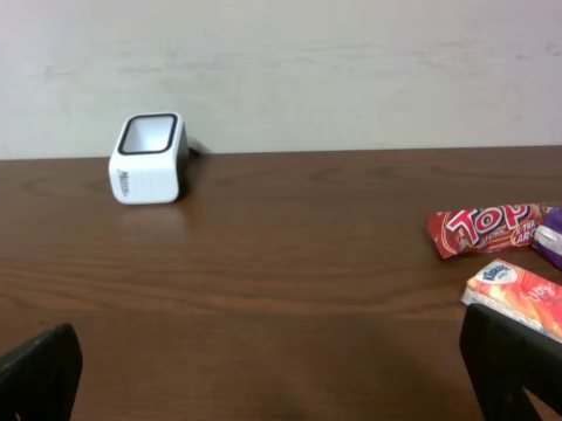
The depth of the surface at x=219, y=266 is 37.8 cm.
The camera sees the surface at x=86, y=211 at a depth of 48.2 cm.
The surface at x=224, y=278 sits 36.2 cm from the camera.
